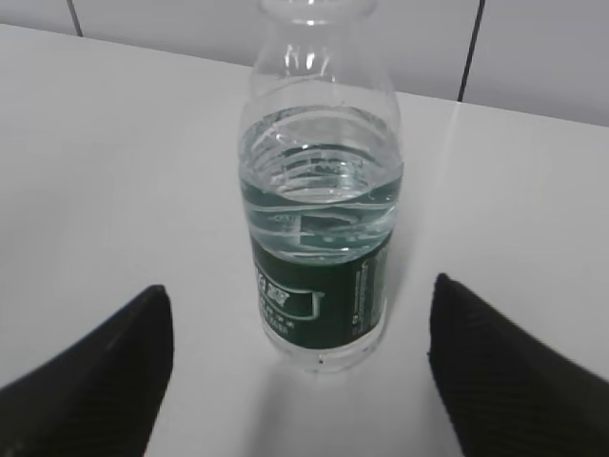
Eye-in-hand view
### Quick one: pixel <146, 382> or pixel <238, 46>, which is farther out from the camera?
I'd go with pixel <238, 46>.

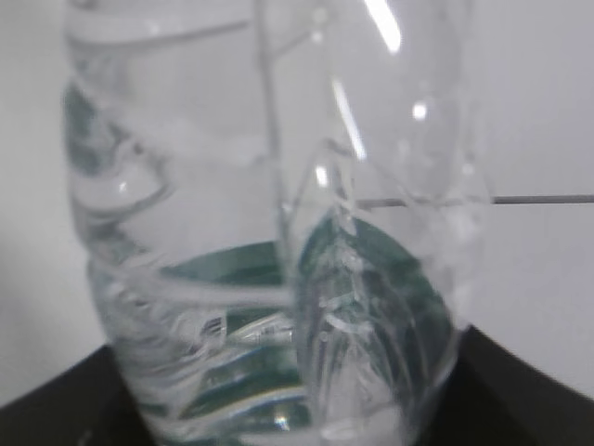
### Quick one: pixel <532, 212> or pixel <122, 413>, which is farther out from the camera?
I'd go with pixel <532, 212>.

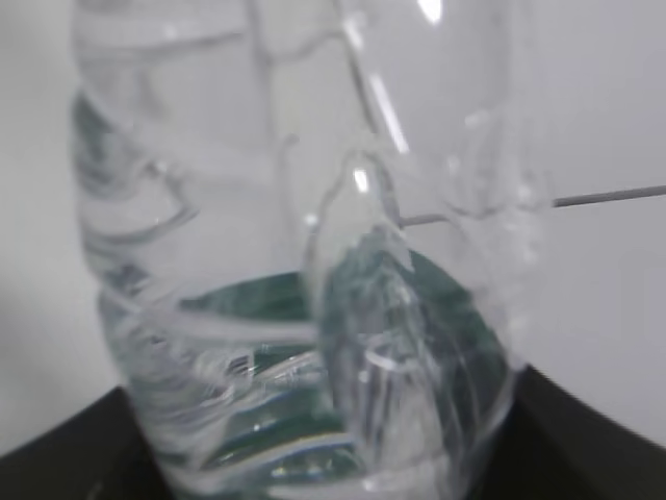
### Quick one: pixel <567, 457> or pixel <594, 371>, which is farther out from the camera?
I'd go with pixel <594, 371>.

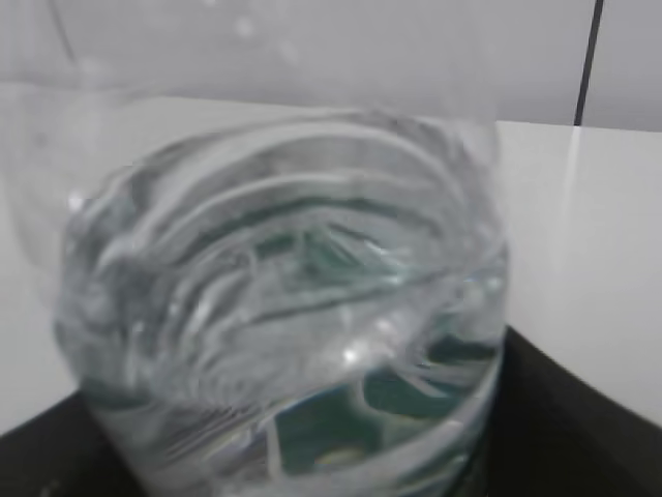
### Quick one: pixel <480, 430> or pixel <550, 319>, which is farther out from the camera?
I'd go with pixel <550, 319>.

